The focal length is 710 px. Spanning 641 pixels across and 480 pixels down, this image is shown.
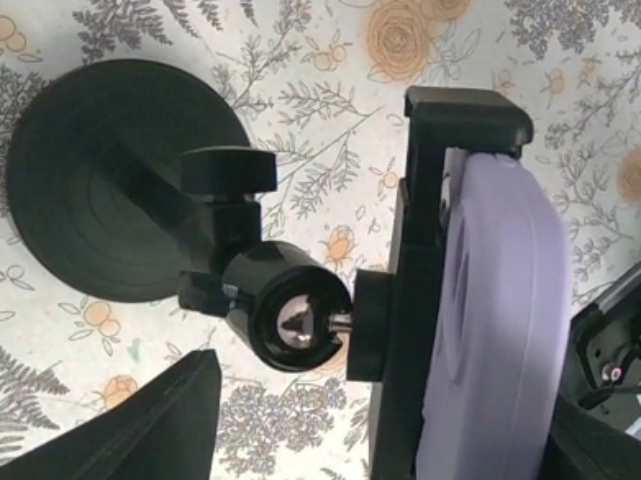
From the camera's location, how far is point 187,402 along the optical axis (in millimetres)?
123

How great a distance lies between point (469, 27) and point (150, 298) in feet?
0.768

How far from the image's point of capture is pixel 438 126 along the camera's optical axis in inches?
5.04

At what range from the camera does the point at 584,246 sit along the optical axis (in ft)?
1.589

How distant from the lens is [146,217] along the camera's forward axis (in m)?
0.330

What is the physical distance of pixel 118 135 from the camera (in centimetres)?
32.1

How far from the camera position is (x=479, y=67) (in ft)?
1.364

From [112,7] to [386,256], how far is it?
195 millimetres

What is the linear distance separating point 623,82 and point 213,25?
0.285m

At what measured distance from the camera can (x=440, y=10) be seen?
39.7 cm

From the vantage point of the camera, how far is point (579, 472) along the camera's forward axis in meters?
0.085

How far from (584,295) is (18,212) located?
0.371 m

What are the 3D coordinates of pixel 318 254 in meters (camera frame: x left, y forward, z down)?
(0.000, 0.393, 0.009)

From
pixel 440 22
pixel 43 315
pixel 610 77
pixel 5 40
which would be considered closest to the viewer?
pixel 5 40

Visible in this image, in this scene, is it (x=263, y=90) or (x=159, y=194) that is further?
(x=263, y=90)

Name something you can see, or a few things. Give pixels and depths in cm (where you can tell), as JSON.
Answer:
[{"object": "phone stand", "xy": [100, 177], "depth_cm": 32.2}, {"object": "black clamp", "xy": [423, 203]}]

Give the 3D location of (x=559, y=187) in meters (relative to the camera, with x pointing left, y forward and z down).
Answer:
(-0.160, 0.463, -0.035)

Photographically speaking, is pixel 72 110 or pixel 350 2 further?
pixel 350 2
